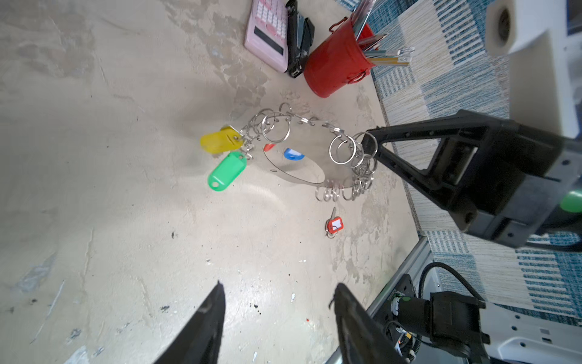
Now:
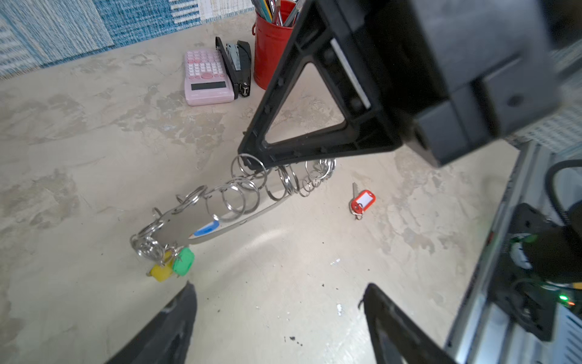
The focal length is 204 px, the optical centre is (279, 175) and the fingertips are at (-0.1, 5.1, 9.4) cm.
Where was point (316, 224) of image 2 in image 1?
[301, 225]
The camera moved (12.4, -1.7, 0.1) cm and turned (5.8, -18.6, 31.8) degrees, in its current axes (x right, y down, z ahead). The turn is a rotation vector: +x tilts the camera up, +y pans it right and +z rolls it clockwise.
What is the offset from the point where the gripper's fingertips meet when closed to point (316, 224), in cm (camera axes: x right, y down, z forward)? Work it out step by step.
Same point in image 1: (301, 225)
Lens distortion: small
With the camera's turn undone = (301, 225) rotated by (-5.8, 18.6, -31.8) degrees = (405, 212)
Parallax in x = 405 - 316 = 89 px
Pixels from centre = 405 - 279 = 126 px
Depth = (focal length * move right - pixels from centre * move ahead) / parallax = (204 * 12.4 - 126 * 0.1) / 89 = (2529.6 - 12.6) / 89 = 2517 / 89 = 28.3 cm
Right of the camera: about 5.1 cm
Down from the camera: about 6.4 cm
From the fingertips = (right, down, depth) - fingertips = (5.1, 6.4, 28.3) - (-0.1, 5.1, 9.4) = (5.2, 1.3, 18.9) cm
Between the fingers? no
